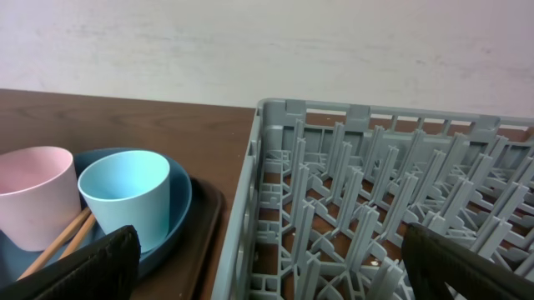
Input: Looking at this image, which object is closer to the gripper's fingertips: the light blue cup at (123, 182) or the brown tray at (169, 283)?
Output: brown tray
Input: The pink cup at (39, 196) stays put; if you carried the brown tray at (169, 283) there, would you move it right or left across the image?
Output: left
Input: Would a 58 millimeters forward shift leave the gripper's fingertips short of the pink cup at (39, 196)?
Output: yes
